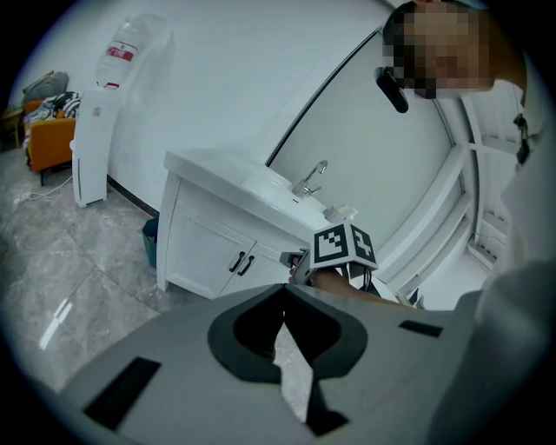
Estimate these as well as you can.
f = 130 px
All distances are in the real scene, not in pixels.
Let me check the distance from the spot at pixel column 192, row 155 to the spot at pixel column 318, row 280. Round it. Don't use digits.
Forty-two centimetres
Can you see whether the spot at pixel column 318, row 280 or the spot at pixel column 373, row 217 is farther from the camera?
The spot at pixel column 373, row 217
I'd like the distance from the camera to the spot at pixel column 370, row 171. Round it. Don't use digits.
Ninety-three centimetres
I need the actual distance from the spot at pixel column 381, row 240 to the spot at pixel column 373, row 217, not the on-screen one. Round it. Don't use digits.
Forty centimetres
Estimate depth: the spot at pixel column 192, row 155. Round it. Don't use digits.
Thirty centimetres
Looking at this photo, is the spot at pixel column 263, row 208 farther from the camera than the spot at pixel column 381, row 240?
No
